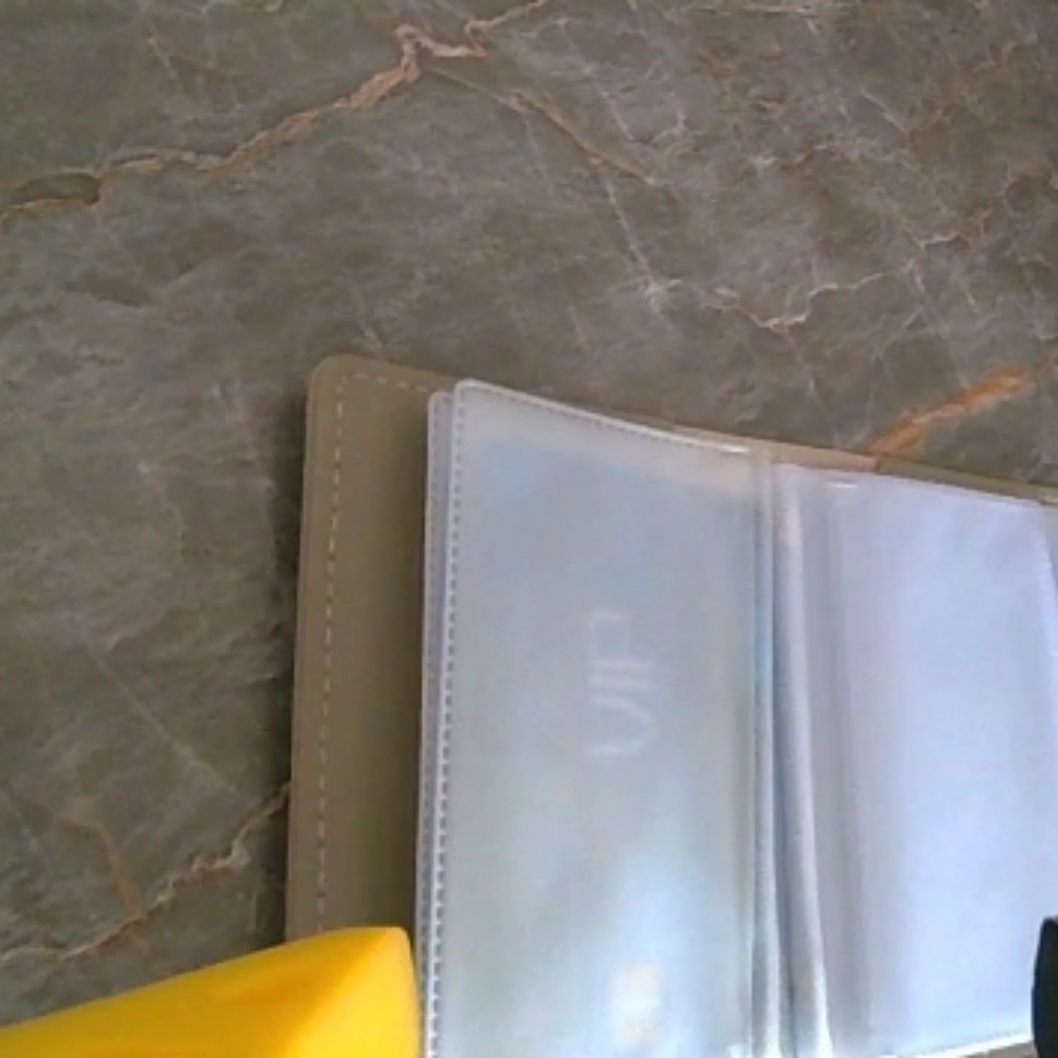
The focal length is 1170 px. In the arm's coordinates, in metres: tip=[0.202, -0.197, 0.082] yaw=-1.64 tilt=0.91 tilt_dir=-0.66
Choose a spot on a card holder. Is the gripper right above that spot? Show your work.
Card holder: at (750, 783)
Where the gripper would land: (443, 944)
Error right in the image ≈ 0.050 m
Error up in the image ≈ 0.020 m
Image right, in the arm's axes = (cos(yaw), sin(yaw)) = (cos(-1.64), sin(-1.64)) = (-0.069, -0.998)
Image up, in the arm's axes = (-sin(yaw), cos(yaw)) = (0.998, -0.069)
Move = error right · image right + error up · image up = 0.050 · (-0.069, -0.998) + 0.020 · (0.998, -0.069) = (0.017, -0.051) m
Target = tip + move = (0.202, -0.197) + (0.017, -0.051) = (0.219, -0.248) m
Distance to move = √(0.017² + (-0.051)²) = 0.054 m
Lined up (within 0.02 m)? 0.054 ≥ 0.02, so no
